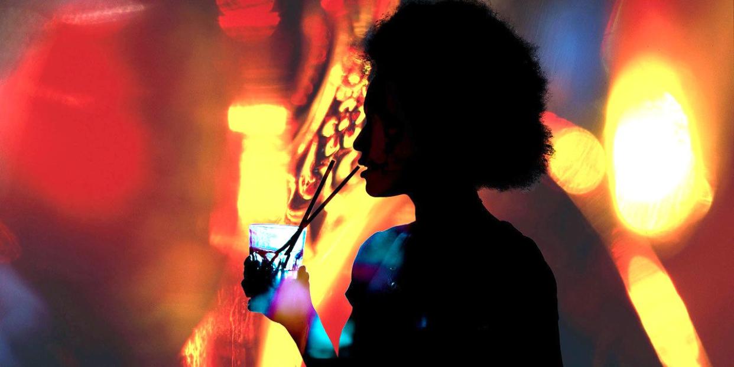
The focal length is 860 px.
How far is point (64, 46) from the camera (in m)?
1.89
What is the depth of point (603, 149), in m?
1.86
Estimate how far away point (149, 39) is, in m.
1.90
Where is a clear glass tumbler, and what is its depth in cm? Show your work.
Pixel: (275, 242)
Endpoints: (249, 233), (302, 254)
Span in pixels = √((302 − 249)² + (254 − 233)²) = 57 px
Actual span ≈ 8.5 cm
Distance = focal length × actual span / span in pixels = 860 × 8.5 / 57 = 128.2 cm
